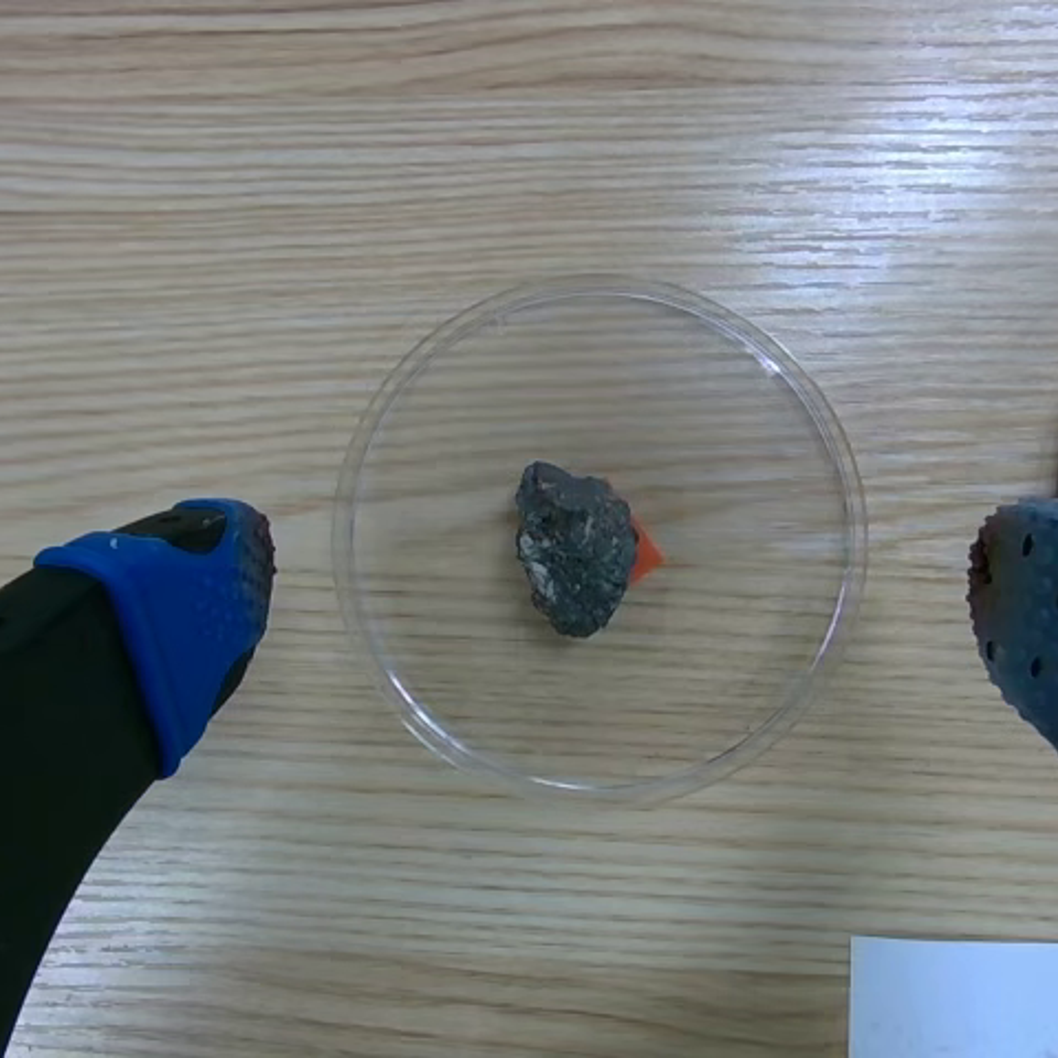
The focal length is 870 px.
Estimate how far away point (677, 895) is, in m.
0.16
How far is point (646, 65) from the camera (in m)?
0.15
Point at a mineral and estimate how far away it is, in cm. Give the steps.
Pixel: (574, 549)
Opposite edges: (576, 477), (576, 635)
Size in pixels = 635 - 477 = 158 px
Physical size ~ 2.7 cm
Depth = focal length * physical size / size in pixels = 870 * 2.7 / 158 = 14.9 cm
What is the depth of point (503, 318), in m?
0.16
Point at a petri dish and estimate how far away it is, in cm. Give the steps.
Pixel: (455, 444)
Opposite edges: (333, 540), (865, 540)
Size in pixels = 865 - 333 = 532 px
Physical size ~ 9.6 cm
Depth = focal length * physical size / size in pixels = 870 * 9.6 / 532 = 15.7 cm
